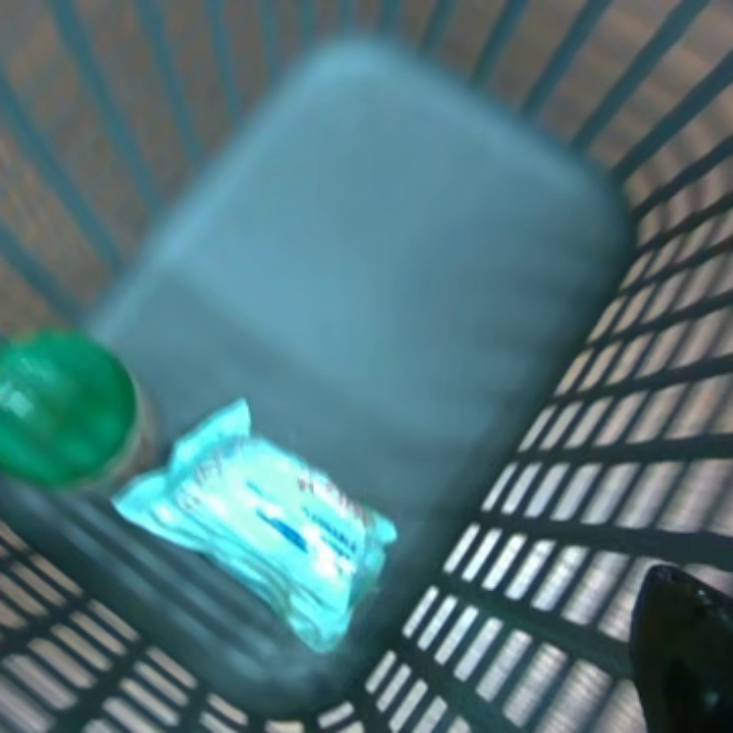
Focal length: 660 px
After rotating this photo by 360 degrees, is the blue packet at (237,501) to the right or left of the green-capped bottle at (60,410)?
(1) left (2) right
2
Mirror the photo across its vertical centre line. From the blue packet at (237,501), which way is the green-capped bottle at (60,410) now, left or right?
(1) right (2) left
1
